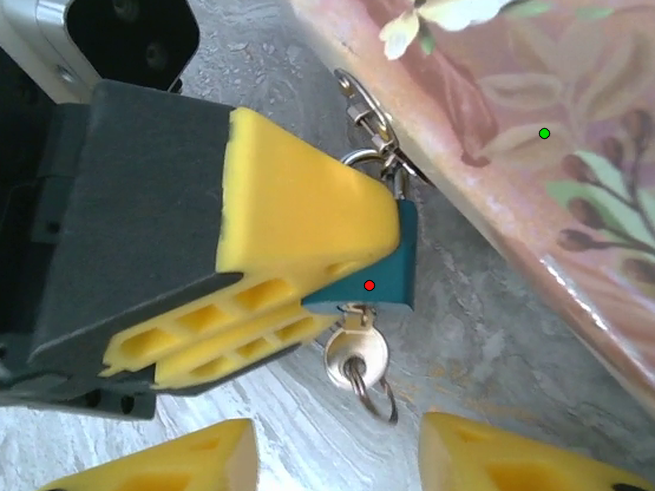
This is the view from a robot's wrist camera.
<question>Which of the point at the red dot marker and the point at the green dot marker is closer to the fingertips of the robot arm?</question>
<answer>Go with the point at the red dot marker.</answer>
